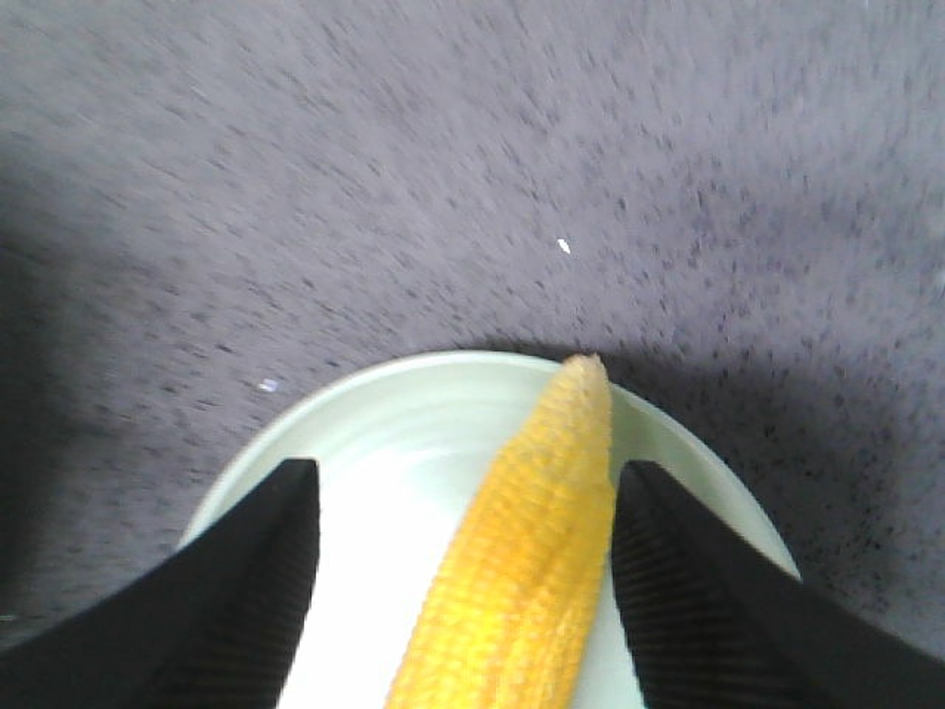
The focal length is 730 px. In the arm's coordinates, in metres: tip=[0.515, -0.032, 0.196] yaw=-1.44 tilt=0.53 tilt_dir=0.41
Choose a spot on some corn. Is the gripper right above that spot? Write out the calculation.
Corn: at (507, 616)
Spot straight below the gripper: (513, 481)
Offset right in the picture ≈ -0.001 m
Offset up in the picture ≈ -0.036 m
Picture right, in the arm's axes = (cos(yaw), sin(yaw)) = (cos(-1.44), sin(-1.44)) = (0.130, -0.991)
Picture up, in the arm's axes = (-sin(yaw), cos(yaw)) = (0.991, 0.130)
Move = offset right × picture right + offset up × picture up = -0.001 × (0.130, -0.991) + (-0.036) × (0.991, 0.130) = (-0.036, -0.004) m
New position = tip + move = (0.515, -0.032) + (-0.036, -0.004) = (0.479, -0.036) m
Length of the move = √((-0.036)² + (-0.004)²) = 0.036 m
Lined up (within 0.02 m)? 0.036 ≥ 0.02, so no
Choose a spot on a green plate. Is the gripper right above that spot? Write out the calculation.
Green plate: at (405, 436)
Spot straight below the gripper: (513, 481)
Offset right in the picture ≈ -0.040 m
Offset up in the picture ≈ 0.011 m
Picture right, in the arm's axes = (cos(yaw), sin(yaw)) = (cos(-1.44), sin(-1.44)) = (0.130, -0.991)
Picture up, in the arm's axes = (-sin(yaw), cos(yaw)) = (0.991, 0.130)
Move = offset right × picture right + offset up × picture up = -0.040 × (0.130, -0.991) + 0.011 × (0.991, 0.130) = (0.006, 0.041) m
New position = tip + move = (0.515, -0.032) + (0.006, 0.041) = (0.521, 0.009) m
Length of the move = √(0.006² + 0.041²) = 0.041 m
Lined up (within 0.02 m)? 0.041 ≥ 0.02, so no
